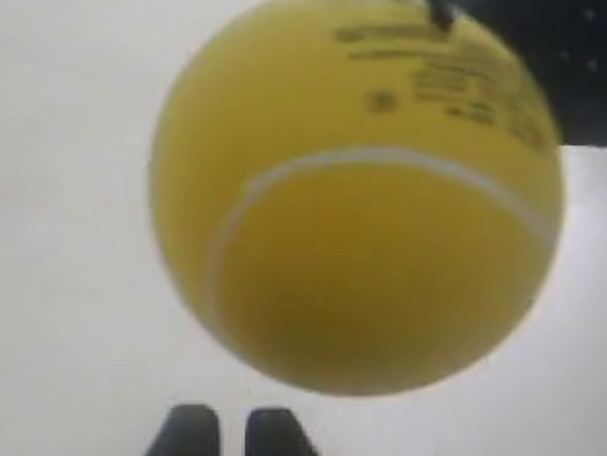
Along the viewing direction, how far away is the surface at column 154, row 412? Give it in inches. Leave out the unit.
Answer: 13.9
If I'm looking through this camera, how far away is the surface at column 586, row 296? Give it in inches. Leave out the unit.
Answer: 19.0
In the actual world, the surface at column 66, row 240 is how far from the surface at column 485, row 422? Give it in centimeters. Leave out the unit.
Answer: 20.2
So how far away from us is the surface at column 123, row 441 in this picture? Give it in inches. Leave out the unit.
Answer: 13.3
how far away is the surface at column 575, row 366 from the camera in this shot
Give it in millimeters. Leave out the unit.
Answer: 433
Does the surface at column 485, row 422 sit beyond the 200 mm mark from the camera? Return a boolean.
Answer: true
